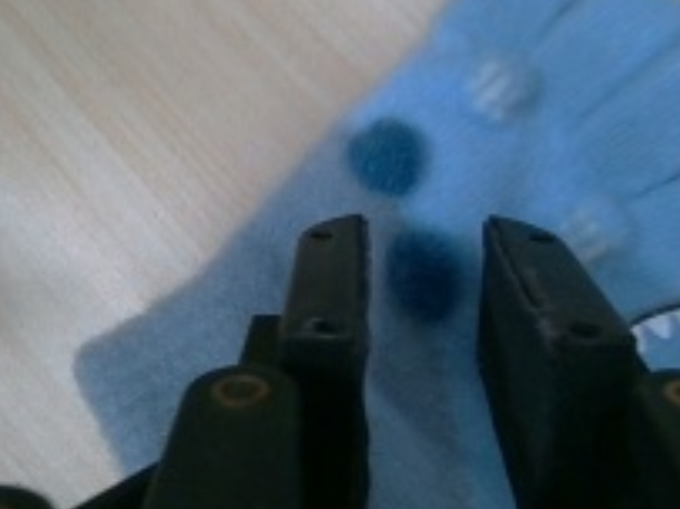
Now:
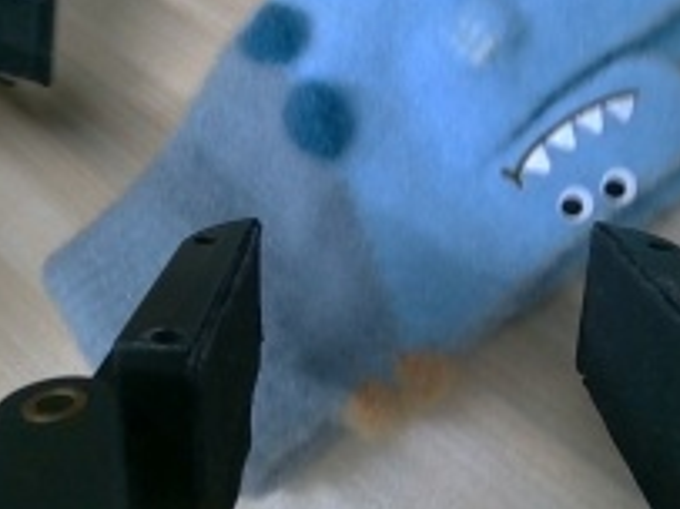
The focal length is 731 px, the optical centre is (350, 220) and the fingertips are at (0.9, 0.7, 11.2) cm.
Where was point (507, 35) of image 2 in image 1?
[620, 246]
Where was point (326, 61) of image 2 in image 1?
[444, 206]
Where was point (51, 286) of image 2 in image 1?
[78, 375]
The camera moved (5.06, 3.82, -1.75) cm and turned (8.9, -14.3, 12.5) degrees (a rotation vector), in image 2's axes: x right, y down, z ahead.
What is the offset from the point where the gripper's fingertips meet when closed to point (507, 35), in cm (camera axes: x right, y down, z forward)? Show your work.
Same point in image 1: (620, 246)
Lens distortion: small
Without the rotation = (620, 246) rotated by (-8.9, 14.3, -12.5) degrees = (870, 282)
Disparity in x = 870 - 507 = 363 px
Pixels from centre = 870 - 350 = 520 px
Depth = (focal length · move right - pixels from centre · move ahead) / disparity = (731 · 5.06 - 520 · (-1.75)) / 363 = (3698.86 - (-910)) / 363 = 4608.86 / 363 = 12.7 cm
Right of the camera = (x - centre x) · depth / focal length = (507 - 350) · 12.7 / 731 = 2.7 cm
Down from the camera = (y - centre y) · depth / focal length = (35 - 220) · 12.7 / 731 = -3.2 cm
From the fingertips = (right, down, depth) - fingertips = (2.7, -3.2, 12.7) - (0.9, 0.7, 11.2) = (1.8, -3.9, 1.5) cm
If I closed now, would that point be between the fingertips? no
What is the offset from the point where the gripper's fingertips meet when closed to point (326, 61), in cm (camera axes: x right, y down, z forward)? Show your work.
Same point in image 1: (444, 206)
Lens distortion: small
Without the rotation = (444, 206) rotated by (-8.9, 14.3, -12.5) degrees = (647, 280)
Disparity in x = 647 - 326 = 321 px
Pixels from centre = 647 - 350 = 297 px
Depth = (focal length · move right - pixels from centre · move ahead) / disparity = (731 · 5.06 - 297 · (-1.75)) / 321 = (3698.86 - (-519.75)) / 321 = 4218.61 / 321 = 13.1 cm
Right of the camera = (x - centre x) · depth / focal length = (326 - 350) · 13.1 / 731 = -0.4 cm
Down from the camera = (y - centre y) · depth / focal length = (61 - 220) · 13.1 / 731 = -2.8 cm
From the fingertips = (right, down, depth) - fingertips = (-0.4, -2.8, 13.1) - (0.9, 0.7, 11.2) = (-1.3, -3.5, 1.9) cm
If I closed now, would that point be between the fingertips? no
